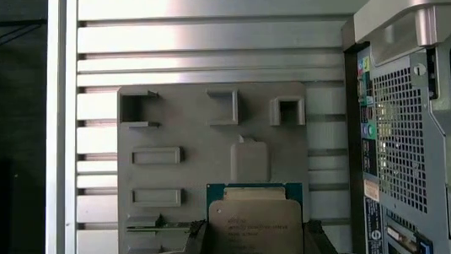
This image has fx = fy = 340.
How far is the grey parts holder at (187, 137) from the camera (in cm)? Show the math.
Physical size ≈ 21.7 cm
Edge pixels: (118, 173), (307, 169)
Size in pixels = √((307 − 118)² + (173 − 169)²) = 189 px
Distance from the camera = focal length × physical size / size in pixels = 340 × 21.7 / 189 = 39.0 cm
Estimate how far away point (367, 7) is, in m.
0.303
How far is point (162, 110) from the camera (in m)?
0.387
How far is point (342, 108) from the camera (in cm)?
38.9
